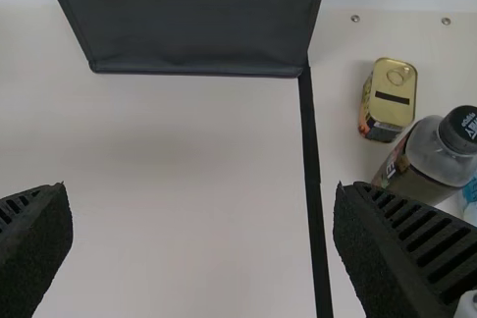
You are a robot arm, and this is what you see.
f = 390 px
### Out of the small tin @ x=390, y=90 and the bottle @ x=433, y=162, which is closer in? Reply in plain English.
The bottle.

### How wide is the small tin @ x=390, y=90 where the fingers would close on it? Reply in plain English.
6.1 cm or so.

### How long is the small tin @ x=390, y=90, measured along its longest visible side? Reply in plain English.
Maybe 10.7 cm.

